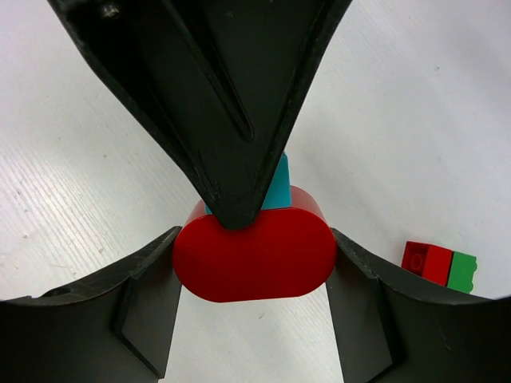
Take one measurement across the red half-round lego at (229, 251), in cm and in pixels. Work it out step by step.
Physical size ≈ 6.0 cm
Endpoints: (173, 260), (333, 235)
Size in pixels = √((333 - 173)² + (260 - 235)²) = 162 px
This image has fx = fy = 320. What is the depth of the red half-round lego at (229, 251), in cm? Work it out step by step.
Depth = focal length × physical size / size in pixels = 320 × 6.0 / 162 = 11.9 cm
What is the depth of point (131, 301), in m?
0.09
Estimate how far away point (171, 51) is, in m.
0.08
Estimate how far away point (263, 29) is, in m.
0.07
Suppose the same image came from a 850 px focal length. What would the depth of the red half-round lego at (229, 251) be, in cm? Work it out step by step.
Depth = focal length × physical size / size in pixels = 850 × 6.0 / 162 = 31.5 cm
